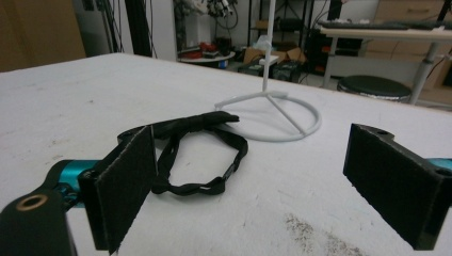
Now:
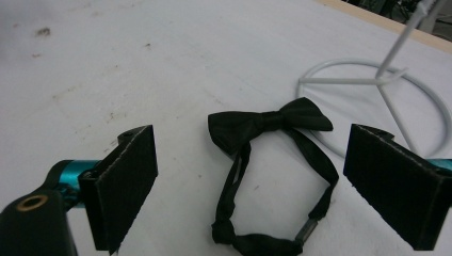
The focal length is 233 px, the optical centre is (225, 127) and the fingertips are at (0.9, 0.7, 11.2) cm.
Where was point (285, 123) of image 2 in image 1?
[205, 121]
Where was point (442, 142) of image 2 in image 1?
[315, 124]
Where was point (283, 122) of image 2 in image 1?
[203, 120]
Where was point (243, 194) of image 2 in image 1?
[177, 169]
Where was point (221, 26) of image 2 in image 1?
[153, 87]
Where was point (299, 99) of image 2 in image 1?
[215, 111]
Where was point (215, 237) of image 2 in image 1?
[154, 189]
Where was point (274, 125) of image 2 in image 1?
[197, 124]
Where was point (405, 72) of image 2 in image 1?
[285, 94]
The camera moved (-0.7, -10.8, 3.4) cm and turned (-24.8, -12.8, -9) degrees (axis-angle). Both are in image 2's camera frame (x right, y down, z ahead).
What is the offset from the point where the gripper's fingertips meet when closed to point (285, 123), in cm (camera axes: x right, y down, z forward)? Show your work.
In image 1: (205, 121)
Lens distortion: small
With the camera's turn undone = (205, 121) rotated by (24.8, 12.8, 9) degrees = (269, 12)
Disparity in y = 12 − 123 = -111 px
Pixels from centre = 12 − 127 = -115 px
Depth = (focal length × move down − pixels from centre × move ahead) / disparity = (233 × (-10.8) − (-115) × 3.4) / (-111) = (-2516.4 − (-391)) / (-111) = -2125.4 / (-111) = 19.1 cm
Right of the camera = (x − centre x) × depth / focal length = (285 − 225) × 19.1 / 233 = 4.9 cm
Down from the camera = (y − centre y) × depth / focal length = (123 − 127) × 19.1 / 233 = -0.3 cm
From the fingertips = (right, down, depth) − fingertips = (4.9, -0.3, 19.1) − (0.9, 0.7, 11.2) = (4.0, -1.0, 7.9) cm
Would closing now pinch that exact spot? no
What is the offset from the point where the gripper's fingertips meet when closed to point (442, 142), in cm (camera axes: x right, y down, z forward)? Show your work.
In image 1: (315, 124)
Lens distortion: small
With the camera's turn undone = (315, 124) rotated by (24.8, 12.8, 9) degrees = (404, 31)
Disparity in y = 31 − 142 = -111 px
Pixels from centre = 31 − 127 = -96 px
Depth = (focal length × move down − pixels from centre × move ahead) / disparity = (233 × (-10.8) − (-96) × 3.4) / (-111) = (-2516.4 − (-326.4)) / (-111) = -2190 / (-111) = 19.7 cm
Right of the camera ≈ 18.6 cm
Down from the camera ≈ 1.3 cm
From the fingertips = (right, down, depth) − fingertips = (18.6, 1.3, 19.7) − (0.9, 0.7, 11.2) = (17.7, 0.6, 8.5) cm
Would closing now pinch that exact spot? no
